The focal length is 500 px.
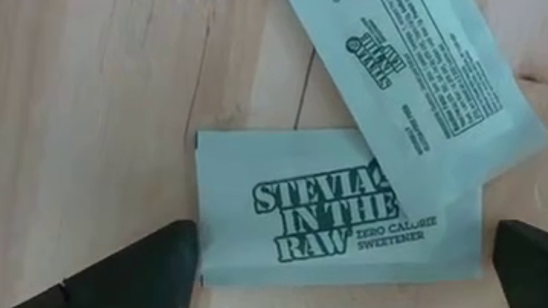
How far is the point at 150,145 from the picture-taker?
0.379 ft

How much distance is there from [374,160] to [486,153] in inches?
0.96

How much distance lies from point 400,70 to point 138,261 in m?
0.066

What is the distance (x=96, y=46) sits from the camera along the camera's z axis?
4.56 inches

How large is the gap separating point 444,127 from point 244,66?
0.046 m

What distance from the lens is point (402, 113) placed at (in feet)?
0.354

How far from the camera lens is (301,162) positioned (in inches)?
4.38

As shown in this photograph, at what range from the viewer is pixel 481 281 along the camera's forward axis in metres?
0.108

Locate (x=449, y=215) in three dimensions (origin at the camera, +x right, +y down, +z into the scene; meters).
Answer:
(0.039, 0.014, 0.108)

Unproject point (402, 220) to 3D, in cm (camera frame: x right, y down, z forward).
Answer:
(2.9, 1.5, 10.9)

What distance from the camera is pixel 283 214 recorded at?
0.112 meters

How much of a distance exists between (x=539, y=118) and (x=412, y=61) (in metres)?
0.031

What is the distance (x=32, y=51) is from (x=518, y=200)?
4.51 inches

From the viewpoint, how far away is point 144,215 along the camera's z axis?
4.58 inches

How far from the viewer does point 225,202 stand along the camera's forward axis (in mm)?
113

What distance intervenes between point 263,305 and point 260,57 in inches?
2.22

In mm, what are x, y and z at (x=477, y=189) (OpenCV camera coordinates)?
(45, 8, 107)

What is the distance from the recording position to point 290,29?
0.111 metres
